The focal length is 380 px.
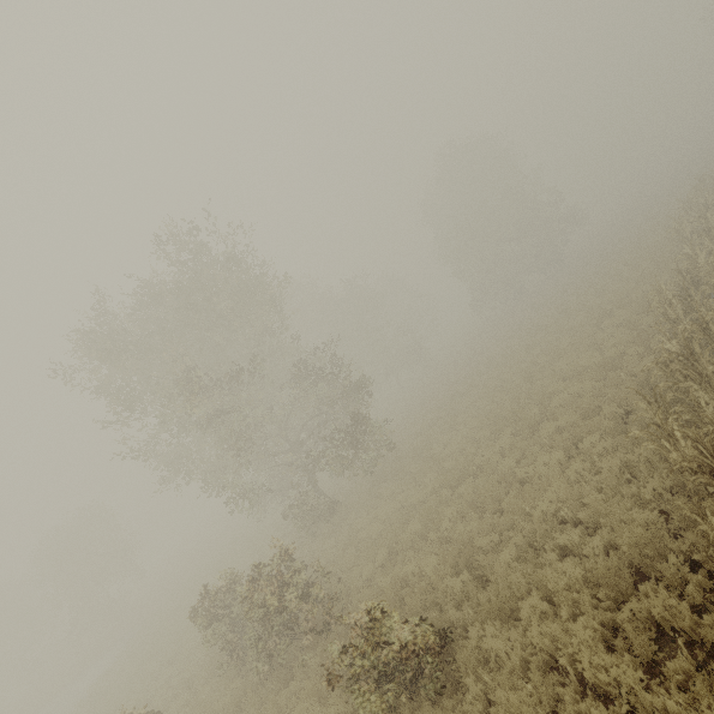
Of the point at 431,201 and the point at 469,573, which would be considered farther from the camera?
the point at 431,201

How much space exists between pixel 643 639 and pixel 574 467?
4350 millimetres

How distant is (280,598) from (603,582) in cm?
822

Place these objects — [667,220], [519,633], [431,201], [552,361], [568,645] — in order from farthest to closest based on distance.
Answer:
[431,201], [667,220], [552,361], [519,633], [568,645]

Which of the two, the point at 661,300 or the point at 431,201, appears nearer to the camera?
the point at 661,300

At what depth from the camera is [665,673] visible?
542cm

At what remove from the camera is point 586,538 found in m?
8.31

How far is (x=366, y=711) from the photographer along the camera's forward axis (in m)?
6.69

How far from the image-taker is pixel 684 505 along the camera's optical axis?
6117mm

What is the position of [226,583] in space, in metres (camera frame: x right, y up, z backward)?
(-4.62, -7.97, -13.70)

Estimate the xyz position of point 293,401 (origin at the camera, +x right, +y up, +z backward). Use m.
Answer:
(-3.49, -2.41, -21.05)

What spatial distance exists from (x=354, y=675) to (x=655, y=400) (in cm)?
818

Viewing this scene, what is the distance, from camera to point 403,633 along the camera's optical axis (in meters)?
7.27

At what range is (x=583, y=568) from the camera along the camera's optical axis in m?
7.44

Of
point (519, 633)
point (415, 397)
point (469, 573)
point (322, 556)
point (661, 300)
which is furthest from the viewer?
point (415, 397)

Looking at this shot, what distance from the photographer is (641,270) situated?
20509 mm

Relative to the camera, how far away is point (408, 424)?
26.1m

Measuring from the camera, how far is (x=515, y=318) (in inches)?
1328

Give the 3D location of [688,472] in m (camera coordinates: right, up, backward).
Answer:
(5.84, -2.02, -6.90)

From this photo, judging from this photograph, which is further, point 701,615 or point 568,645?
point 568,645

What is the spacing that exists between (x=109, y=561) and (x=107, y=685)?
18.8 meters
